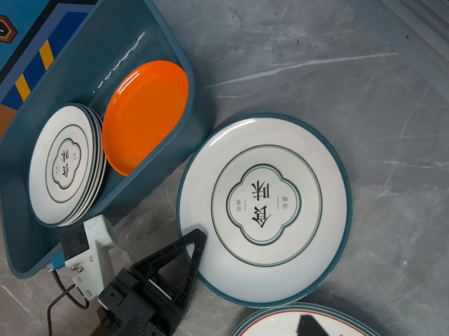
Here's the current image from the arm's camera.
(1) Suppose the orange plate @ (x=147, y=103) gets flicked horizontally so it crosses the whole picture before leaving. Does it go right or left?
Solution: right
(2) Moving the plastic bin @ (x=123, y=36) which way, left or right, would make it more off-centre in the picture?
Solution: left
